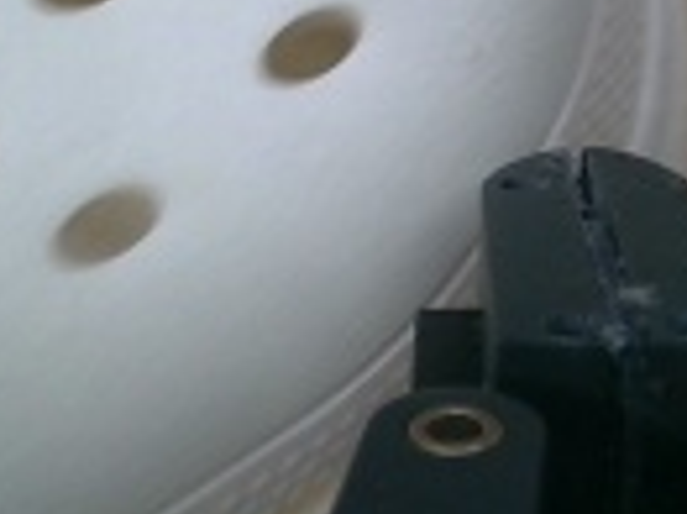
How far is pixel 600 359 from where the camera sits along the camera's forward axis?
0.08 metres

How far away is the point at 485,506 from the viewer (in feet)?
0.22

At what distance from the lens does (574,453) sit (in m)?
0.08

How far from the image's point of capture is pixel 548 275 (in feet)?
0.28

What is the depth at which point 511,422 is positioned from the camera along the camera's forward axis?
7.3 cm

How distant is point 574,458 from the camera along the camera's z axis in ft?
0.26

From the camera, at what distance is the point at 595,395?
7.7 centimetres
